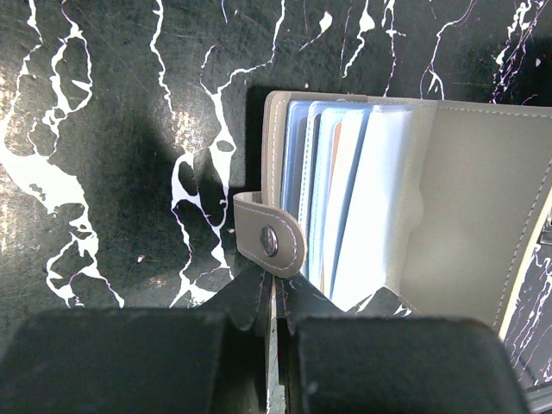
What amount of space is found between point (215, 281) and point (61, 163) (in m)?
0.078

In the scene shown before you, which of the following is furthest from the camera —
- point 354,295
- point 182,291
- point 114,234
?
point 354,295

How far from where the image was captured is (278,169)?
5.33 inches

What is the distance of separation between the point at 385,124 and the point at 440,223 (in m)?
0.056

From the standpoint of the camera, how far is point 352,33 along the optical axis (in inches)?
5.67

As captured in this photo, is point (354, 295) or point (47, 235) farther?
point (354, 295)

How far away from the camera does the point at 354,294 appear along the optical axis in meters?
0.179

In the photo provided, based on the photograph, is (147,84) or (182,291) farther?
(182,291)

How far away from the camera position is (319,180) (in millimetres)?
141

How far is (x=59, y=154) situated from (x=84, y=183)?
0.040 ft

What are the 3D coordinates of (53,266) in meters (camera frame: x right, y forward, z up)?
(-0.082, 0.123, -0.021)

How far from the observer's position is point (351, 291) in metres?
0.176

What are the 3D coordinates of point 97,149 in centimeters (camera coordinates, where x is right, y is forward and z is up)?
(-6.3, 11.7, 2.1)

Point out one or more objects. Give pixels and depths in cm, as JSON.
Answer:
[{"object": "card holder", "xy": [470, 216], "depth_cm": 14.9}]

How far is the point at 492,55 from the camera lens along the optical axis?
185 millimetres

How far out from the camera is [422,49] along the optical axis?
0.163 metres

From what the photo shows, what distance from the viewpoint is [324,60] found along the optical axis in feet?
0.468

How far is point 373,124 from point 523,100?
134mm
